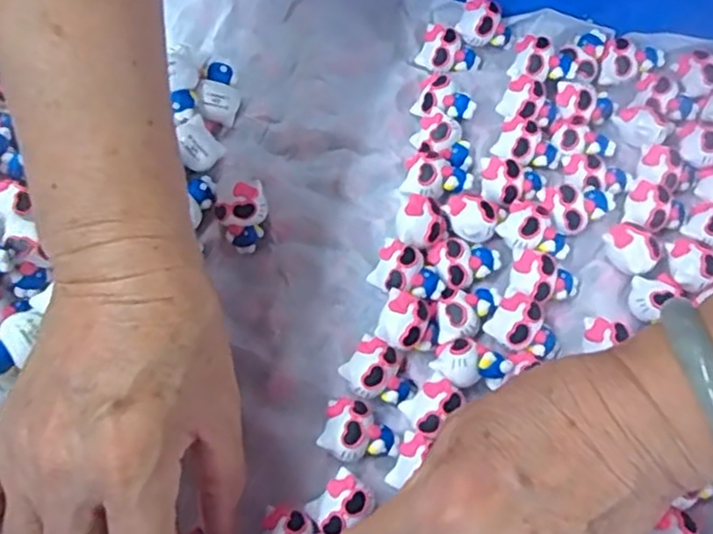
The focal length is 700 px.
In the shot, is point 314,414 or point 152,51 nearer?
point 152,51

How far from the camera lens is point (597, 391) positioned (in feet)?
0.774

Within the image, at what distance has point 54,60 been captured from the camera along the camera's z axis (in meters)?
0.234

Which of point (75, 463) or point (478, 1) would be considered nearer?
point (75, 463)

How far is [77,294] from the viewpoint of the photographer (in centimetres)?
24.7

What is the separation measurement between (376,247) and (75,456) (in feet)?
0.583

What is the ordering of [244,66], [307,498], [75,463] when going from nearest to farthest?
1. [75,463]
2. [307,498]
3. [244,66]

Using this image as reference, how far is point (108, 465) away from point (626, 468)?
0.537 ft

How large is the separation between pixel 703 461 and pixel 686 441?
0.034 ft

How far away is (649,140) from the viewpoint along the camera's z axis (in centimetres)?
37.2

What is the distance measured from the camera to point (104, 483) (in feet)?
0.727

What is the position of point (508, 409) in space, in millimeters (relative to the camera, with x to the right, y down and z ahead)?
(52, 48, 243)

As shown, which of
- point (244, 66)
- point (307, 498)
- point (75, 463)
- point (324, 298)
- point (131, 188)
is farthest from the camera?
point (244, 66)

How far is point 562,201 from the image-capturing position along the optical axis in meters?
0.349

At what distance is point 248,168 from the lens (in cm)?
36.7

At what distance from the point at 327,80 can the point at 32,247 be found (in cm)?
17.7

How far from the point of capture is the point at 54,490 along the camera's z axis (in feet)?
0.739

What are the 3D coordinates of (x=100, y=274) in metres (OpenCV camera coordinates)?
(-0.090, 0.002, 0.246)

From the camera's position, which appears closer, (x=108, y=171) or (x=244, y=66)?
(x=108, y=171)

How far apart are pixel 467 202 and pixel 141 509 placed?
0.678ft

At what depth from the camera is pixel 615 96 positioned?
1.312ft

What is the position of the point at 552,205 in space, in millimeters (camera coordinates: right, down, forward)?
(98, -31, 352)

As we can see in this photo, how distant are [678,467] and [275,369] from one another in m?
0.173
